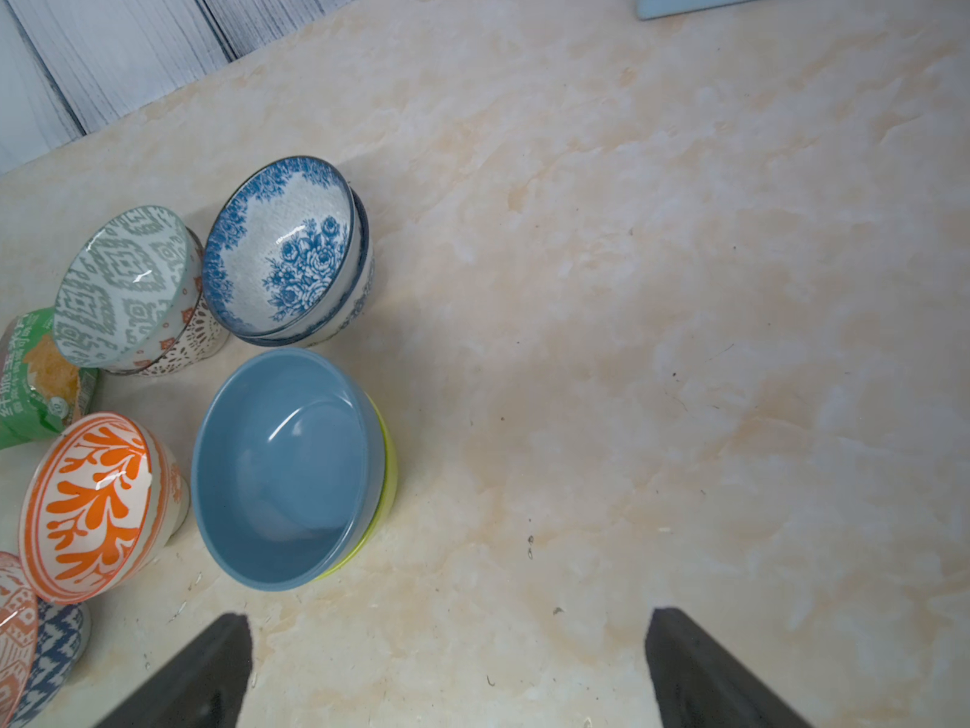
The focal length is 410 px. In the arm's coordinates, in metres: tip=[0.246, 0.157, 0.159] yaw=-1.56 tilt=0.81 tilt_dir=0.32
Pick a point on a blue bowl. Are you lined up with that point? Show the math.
Blue bowl: pixel (280, 465)
Going straight down, the gripper lands at: (524, 552)
Offset right in the image ≈ -0.146 m
Offset up in the image ≈ 0.045 m
Image right, in the arm's axes = (cos(yaw), sin(yaw)) = (cos(-1.56), sin(-1.56)) = (0.011, -1.000)
Image up, in the arm's axes = (-sin(yaw), cos(yaw)) = (1.000, 0.011)
Move = offset right × image right + offset up × image up = -0.146 × (0.011, -1.000) + 0.045 × (1.000, 0.011) = (0.043, 0.146) m
Target = tip + move = (0.246, 0.157) + (0.043, 0.146) = (0.289, 0.303) m
Length of the move = √(0.043² + 0.146²) = 0.152 m
Lined up (within 0.02 m)? 0.152 ≥ 0.02, so no
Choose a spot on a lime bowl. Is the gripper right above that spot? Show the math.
Lime bowl: pixel (388, 478)
Going straight down, the gripper lands at: (524, 552)
Offset right in the image ≈ -0.068 m
Offset up in the image ≈ 0.036 m
Image right, in the arm's axes = (cos(yaw), sin(yaw)) = (cos(-1.56), sin(-1.56)) = (0.011, -1.000)
Image up, in the arm's axes = (-sin(yaw), cos(yaw)) = (1.000, 0.011)
Move = offset right × image right + offset up × image up = -0.068 × (0.011, -1.000) + 0.036 × (1.000, 0.011) = (0.035, 0.068) m
Target = tip + move = (0.246, 0.157) + (0.035, 0.068) = (0.281, 0.225) m
Length of the move = √(0.035² + 0.068²) = 0.076 m
Lined up (within 0.02 m)? 0.076 ≥ 0.02, so no
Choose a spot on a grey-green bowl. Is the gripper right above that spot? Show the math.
Grey-green bowl: pixel (125, 283)
Going straight down, the gripper lands at: (524, 552)
Offset right in the image ≈ -0.293 m
Offset up in the image ≈ 0.176 m
Image right, in the arm's axes = (cos(yaw), sin(yaw)) = (cos(-1.56), sin(-1.56)) = (0.011, -1.000)
Image up, in the arm's axes = (-sin(yaw), cos(yaw)) = (1.000, 0.011)
Move = offset right × image right + offset up × image up = -0.293 × (0.011, -1.000) + 0.176 × (1.000, 0.011) = (0.173, 0.295) m
Target = tip + move = (0.246, 0.157) + (0.173, 0.295) = (0.419, 0.452) m
Length of the move = √(0.173² + 0.295²) = 0.342 m
Lined up (within 0.02 m)? 0.342 ≥ 0.02, so no
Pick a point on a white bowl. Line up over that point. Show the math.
White bowl: pixel (188, 346)
Going straight down, the gripper lands at: (524, 552)
Offset right in the image ≈ -0.226 m
Offset up in the image ≈ 0.123 m
Image right, in the arm's axes = (cos(yaw), sin(yaw)) = (cos(-1.56), sin(-1.56)) = (0.011, -1.000)
Image up, in the arm's axes = (-sin(yaw), cos(yaw)) = (1.000, 0.011)
Move = offset right × image right + offset up × image up = -0.226 × (0.011, -1.000) + 0.123 × (1.000, 0.011) = (0.121, 0.227) m
Target = tip + move = (0.246, 0.157) + (0.121, 0.227) = (0.367, 0.384) m
Length of the move = √(0.121² + 0.227²) = 0.257 m
Already lined up (within 0.02 m)? 0.257 ≥ 0.02, so no
